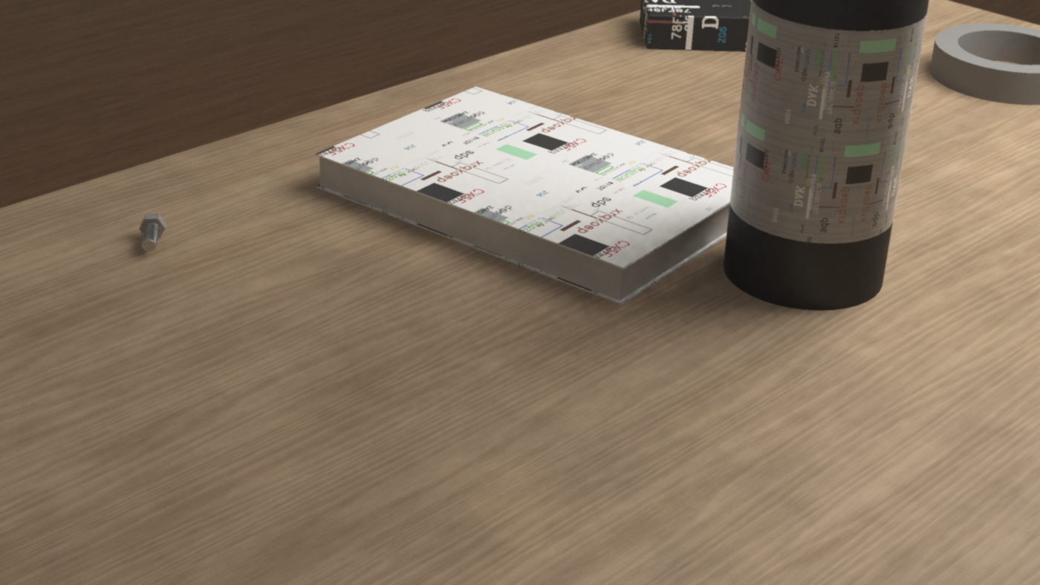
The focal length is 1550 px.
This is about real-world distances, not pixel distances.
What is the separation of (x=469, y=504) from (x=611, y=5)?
3.081m

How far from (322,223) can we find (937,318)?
34.9 cm

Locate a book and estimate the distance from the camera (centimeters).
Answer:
(538,190), 89.2 centimeters

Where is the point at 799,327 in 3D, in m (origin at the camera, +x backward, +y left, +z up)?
(-0.805, -0.146, -0.018)

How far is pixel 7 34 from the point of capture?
3.322m

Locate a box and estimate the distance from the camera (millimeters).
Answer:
[695, 24], 1170 millimeters

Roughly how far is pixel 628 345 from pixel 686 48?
455 mm

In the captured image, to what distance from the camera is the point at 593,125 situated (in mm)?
982

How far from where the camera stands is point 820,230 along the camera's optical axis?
800 mm

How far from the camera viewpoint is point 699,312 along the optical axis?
81.6 cm

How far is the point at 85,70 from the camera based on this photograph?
3.145 meters

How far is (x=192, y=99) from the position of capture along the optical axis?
3025 millimetres

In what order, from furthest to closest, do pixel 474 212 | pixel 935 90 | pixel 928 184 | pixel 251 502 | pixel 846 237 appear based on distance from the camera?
pixel 935 90 → pixel 928 184 → pixel 474 212 → pixel 846 237 → pixel 251 502

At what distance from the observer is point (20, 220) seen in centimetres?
88.6

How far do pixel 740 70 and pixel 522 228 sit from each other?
361 millimetres

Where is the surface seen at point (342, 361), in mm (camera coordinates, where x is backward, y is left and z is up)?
(-760, 87, -34)

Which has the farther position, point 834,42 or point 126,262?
point 126,262

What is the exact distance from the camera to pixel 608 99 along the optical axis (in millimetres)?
1085

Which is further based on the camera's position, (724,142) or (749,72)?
(724,142)
